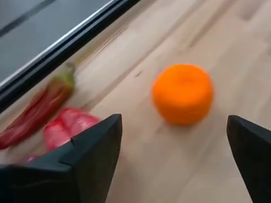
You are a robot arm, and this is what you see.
### Distance from the jaw tips to the red pepper at (68, 125) along the approach axis?
Around 4.5 in.

### Determine the lateral and vertical displacement of the end effector required to align it with the red pepper at (68, 125) in the gripper frame.
Left 4.6 in; down 2.7 in.

### how far ahead along the gripper direction is the long red chili at (33, 114)
Around 5.6 in.

### Which way is the long red chili at (33, 114) from the gripper, left or right?
Left.

